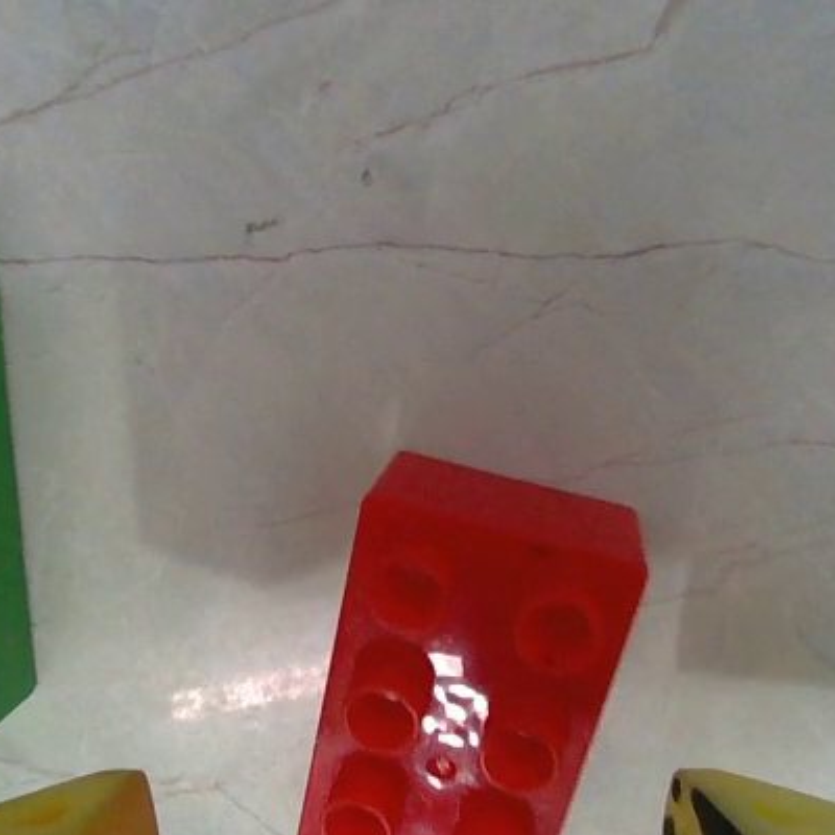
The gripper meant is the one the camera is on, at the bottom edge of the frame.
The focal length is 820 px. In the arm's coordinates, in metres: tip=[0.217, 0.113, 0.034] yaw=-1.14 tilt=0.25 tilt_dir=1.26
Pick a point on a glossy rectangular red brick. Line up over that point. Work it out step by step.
Glossy rectangular red brick: pixel (468, 710)
Spot straight below the gripper: (417, 781)
Error right in the image ≈ 0.006 m
Error up in the image ≈ 0.010 m
Image right, in the arm's axes = (cos(yaw), sin(yaw)) = (cos(-1.14), sin(-1.14)) = (0.418, -0.909)
Image up, in the arm's axes = (-sin(yaw), cos(yaw)) = (0.909, 0.418)
Move = error right · image right + error up · image up = 0.006 · (0.418, -0.909) + 0.010 · (0.909, 0.418) = (0.012, -0.001) m
Goal = tip + move = (0.217, 0.113) + (0.012, -0.001) = (0.229, 0.112) m
Distance to move = √(0.012² + (-0.001)²) = 0.012 m
Lined up to begin with (within 0.02 m)? 0.012 < 0.02, so yes
